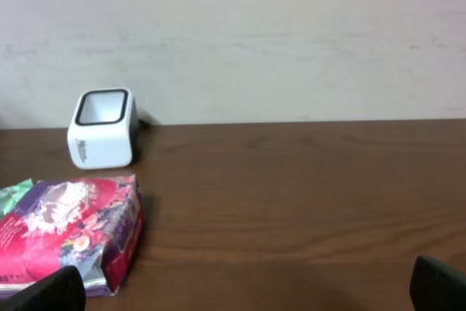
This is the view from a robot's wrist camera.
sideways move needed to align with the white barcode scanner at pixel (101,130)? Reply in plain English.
The left-right offset of the white barcode scanner at pixel (101,130) with respect to the end effector is 8 inches to the left.
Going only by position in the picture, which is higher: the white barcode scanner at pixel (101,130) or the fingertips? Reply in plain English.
In the picture, the white barcode scanner at pixel (101,130) appears higher than the fingertips.
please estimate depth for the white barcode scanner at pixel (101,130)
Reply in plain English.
Looking through the camera, the white barcode scanner at pixel (101,130) is about 18 inches away.
